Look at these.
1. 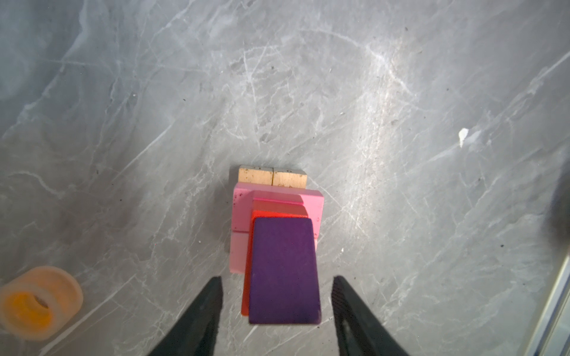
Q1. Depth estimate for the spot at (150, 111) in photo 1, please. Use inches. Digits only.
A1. 5.8

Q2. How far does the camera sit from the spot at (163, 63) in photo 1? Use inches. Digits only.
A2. 5.5

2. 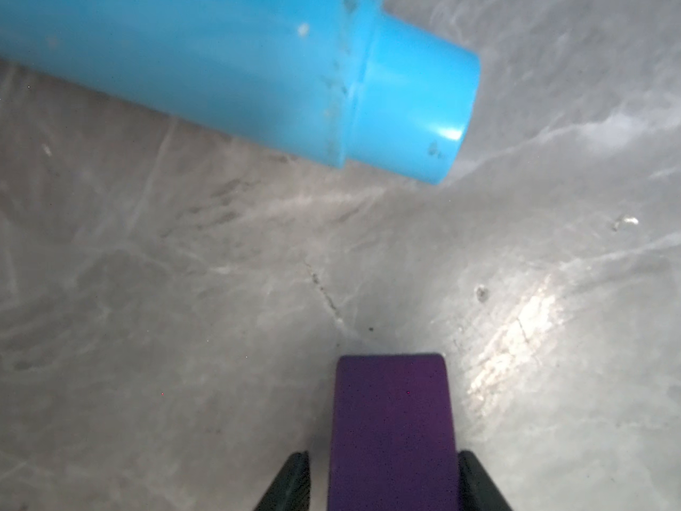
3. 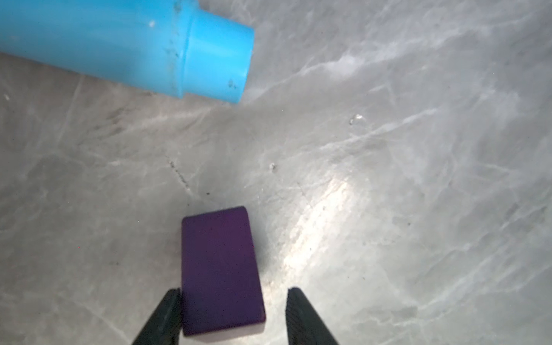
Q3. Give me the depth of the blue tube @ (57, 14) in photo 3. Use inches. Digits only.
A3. 2.4

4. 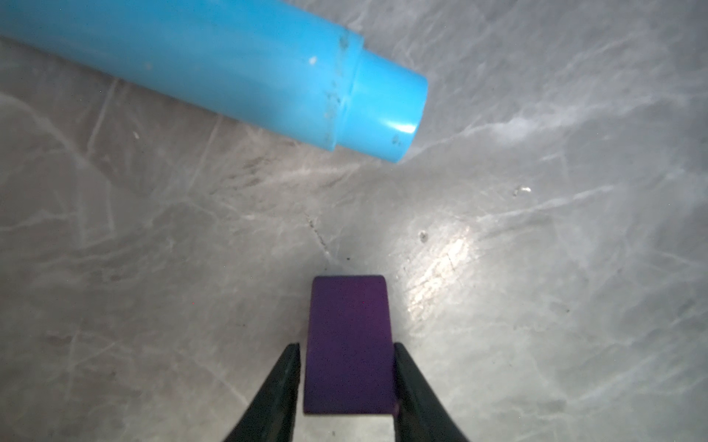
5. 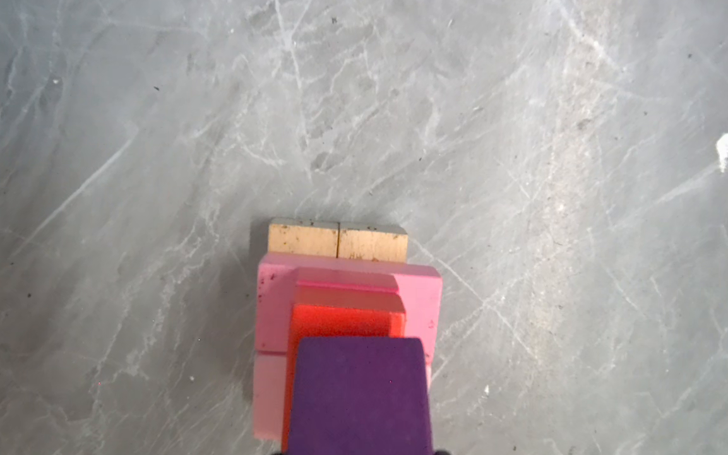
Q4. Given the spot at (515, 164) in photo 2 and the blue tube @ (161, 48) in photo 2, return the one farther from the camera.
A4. spot at (515, 164) in photo 2

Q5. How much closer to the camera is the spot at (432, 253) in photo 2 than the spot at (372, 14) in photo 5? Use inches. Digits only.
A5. 2.4

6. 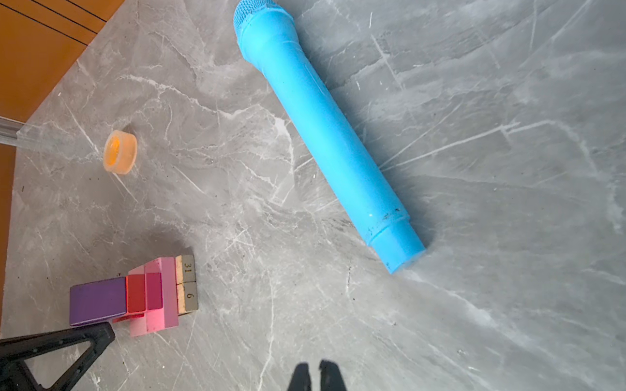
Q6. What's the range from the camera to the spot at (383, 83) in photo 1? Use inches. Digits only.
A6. 5.8

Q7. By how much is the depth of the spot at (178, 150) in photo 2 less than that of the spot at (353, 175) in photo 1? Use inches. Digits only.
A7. 2.6

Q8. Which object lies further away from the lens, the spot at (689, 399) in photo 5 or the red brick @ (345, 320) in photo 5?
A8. spot at (689, 399) in photo 5

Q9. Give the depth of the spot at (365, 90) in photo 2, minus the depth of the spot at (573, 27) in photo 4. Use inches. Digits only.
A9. -1.0

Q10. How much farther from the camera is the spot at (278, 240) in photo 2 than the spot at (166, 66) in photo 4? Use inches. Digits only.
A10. 1.3

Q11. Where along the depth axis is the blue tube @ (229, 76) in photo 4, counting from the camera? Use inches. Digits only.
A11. 2.5

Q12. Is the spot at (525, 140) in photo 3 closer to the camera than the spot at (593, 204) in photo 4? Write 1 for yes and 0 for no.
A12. 0

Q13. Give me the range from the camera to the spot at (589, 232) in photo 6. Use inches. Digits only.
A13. 6.2

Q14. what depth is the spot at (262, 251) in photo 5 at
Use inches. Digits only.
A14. 6.5

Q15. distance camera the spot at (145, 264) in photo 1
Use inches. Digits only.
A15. 6.7

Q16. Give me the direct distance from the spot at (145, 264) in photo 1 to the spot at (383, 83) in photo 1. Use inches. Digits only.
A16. 9.2

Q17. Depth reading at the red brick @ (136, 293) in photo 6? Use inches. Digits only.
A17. 11.0

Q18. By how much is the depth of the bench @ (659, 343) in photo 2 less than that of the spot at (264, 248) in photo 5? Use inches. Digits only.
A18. 3.0

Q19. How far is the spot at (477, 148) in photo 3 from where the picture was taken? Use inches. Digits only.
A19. 5.1

